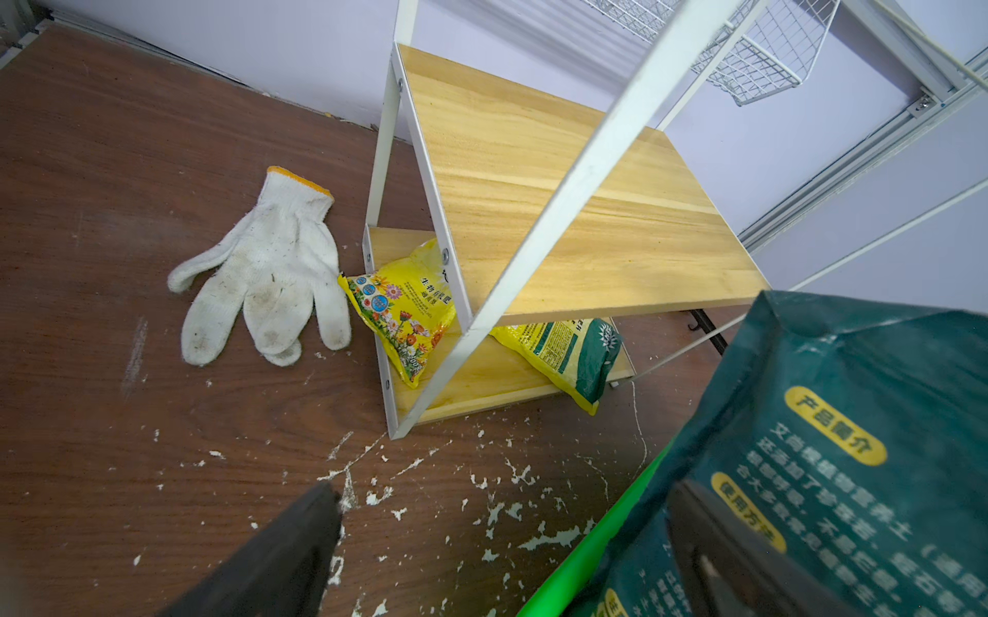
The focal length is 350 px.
Which one is the hand closer to, the white cotton work glove @ (276, 253) or the bag @ (399, 298)?
bag
